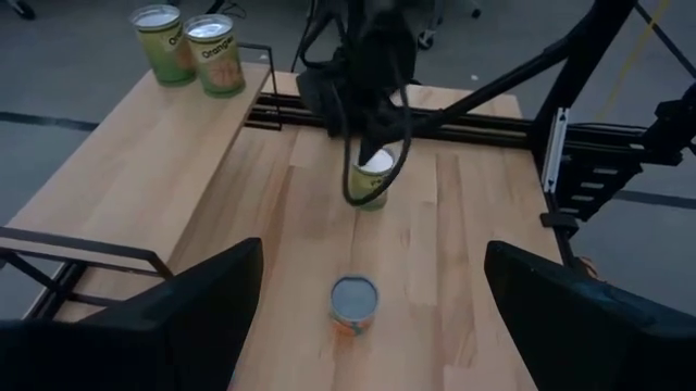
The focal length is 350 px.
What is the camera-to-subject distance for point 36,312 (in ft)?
1.517

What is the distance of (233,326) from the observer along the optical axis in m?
0.085

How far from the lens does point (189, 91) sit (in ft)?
1.823

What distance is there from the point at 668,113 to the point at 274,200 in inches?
29.00

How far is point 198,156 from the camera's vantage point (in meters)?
0.469

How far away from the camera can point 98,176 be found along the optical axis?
0.441 metres

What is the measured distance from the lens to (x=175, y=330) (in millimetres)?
61

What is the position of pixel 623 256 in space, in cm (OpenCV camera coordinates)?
(123.5, 26.3, 157.3)

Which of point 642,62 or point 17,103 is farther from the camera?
point 642,62

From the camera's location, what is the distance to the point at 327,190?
632 mm

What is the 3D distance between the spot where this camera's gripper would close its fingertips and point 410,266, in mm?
450

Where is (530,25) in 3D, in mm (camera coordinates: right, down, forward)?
(1472, -1419, 2852)

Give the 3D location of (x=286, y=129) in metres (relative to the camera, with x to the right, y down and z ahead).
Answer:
(-0.132, -0.143, 0.730)

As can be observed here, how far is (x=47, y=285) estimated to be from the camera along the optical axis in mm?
462

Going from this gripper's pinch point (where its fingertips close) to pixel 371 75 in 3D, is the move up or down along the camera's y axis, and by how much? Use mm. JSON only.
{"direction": "up", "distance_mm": 142}

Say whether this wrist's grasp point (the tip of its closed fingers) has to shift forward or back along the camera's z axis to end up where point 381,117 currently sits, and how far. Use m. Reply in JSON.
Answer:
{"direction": "forward", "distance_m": 0.306}

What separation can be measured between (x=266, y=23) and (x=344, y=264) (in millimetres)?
2734

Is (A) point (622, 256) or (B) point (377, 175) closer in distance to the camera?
(B) point (377, 175)

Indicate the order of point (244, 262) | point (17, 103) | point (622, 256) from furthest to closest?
point (17, 103)
point (622, 256)
point (244, 262)

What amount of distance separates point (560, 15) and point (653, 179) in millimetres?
1858

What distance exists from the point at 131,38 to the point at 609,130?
10.015ft

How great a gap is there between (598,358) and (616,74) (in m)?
3.097

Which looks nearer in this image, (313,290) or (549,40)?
(313,290)

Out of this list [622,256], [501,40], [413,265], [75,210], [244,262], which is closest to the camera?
[244,262]

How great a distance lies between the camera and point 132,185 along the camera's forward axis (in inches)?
17.11

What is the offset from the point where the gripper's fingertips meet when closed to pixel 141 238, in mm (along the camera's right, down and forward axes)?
(-241, 25, 278)

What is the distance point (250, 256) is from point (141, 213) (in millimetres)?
383
